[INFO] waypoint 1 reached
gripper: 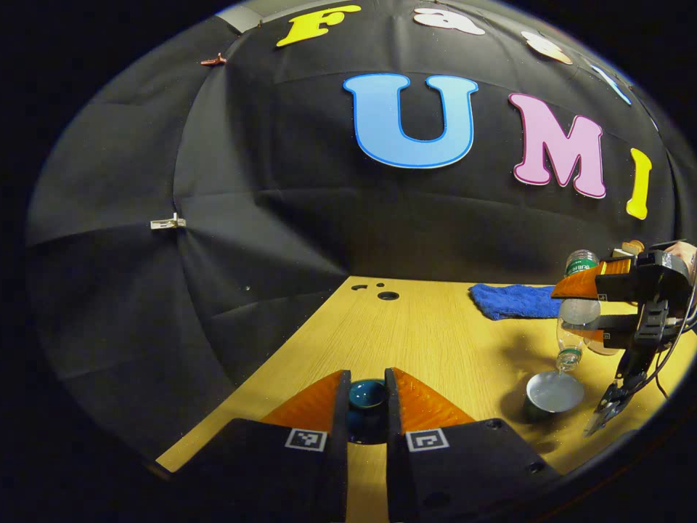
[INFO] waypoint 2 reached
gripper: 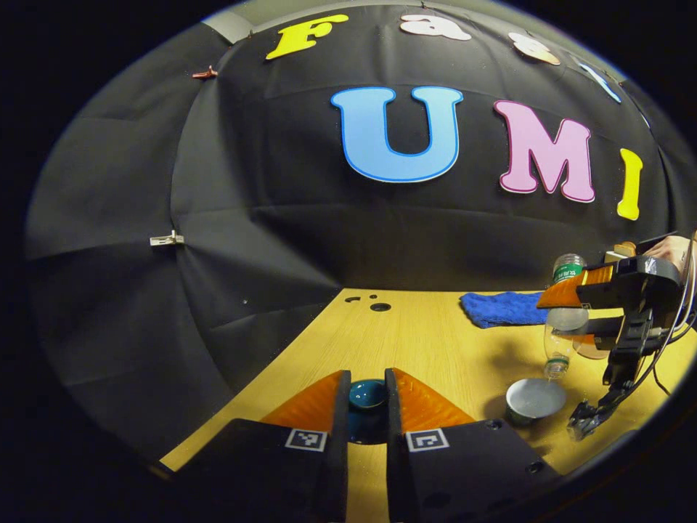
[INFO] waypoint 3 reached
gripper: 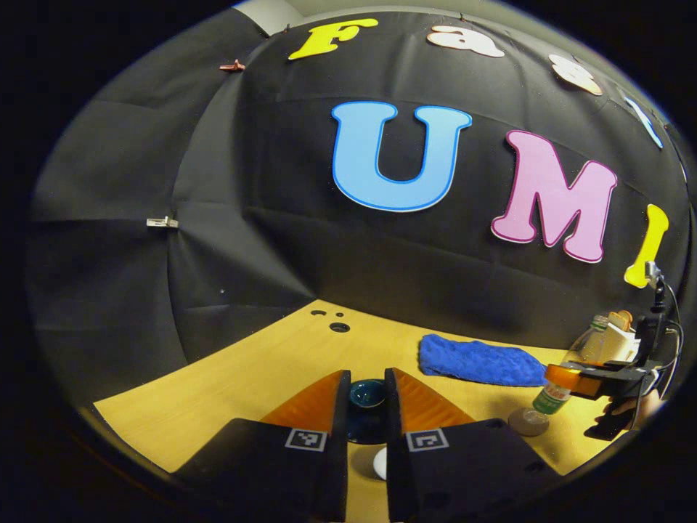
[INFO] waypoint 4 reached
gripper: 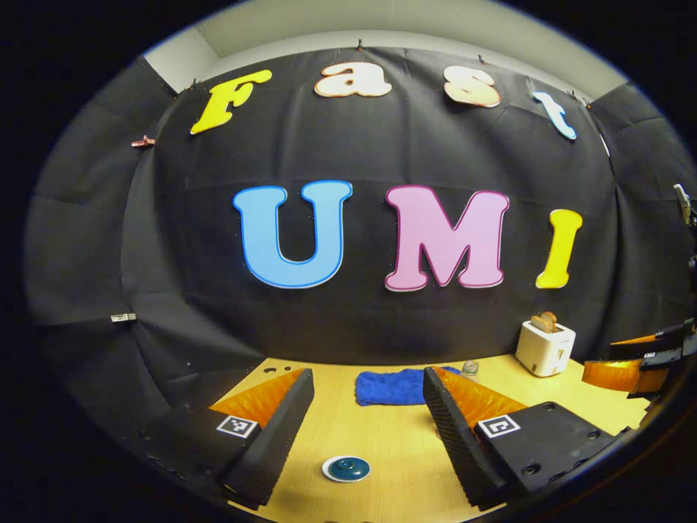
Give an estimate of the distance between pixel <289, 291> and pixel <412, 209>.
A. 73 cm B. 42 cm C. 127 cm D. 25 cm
B
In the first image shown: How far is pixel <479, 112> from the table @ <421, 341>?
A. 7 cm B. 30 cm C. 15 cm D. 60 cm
D
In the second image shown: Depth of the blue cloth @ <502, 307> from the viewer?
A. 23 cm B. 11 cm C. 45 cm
C
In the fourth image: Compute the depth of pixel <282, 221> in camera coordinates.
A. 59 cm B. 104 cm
A
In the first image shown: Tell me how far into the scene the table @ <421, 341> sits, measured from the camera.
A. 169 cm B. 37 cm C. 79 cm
B
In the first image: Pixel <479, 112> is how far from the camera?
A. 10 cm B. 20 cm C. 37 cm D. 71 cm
C
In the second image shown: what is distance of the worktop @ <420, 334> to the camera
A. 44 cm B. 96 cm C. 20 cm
A
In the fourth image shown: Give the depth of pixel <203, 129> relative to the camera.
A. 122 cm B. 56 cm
B
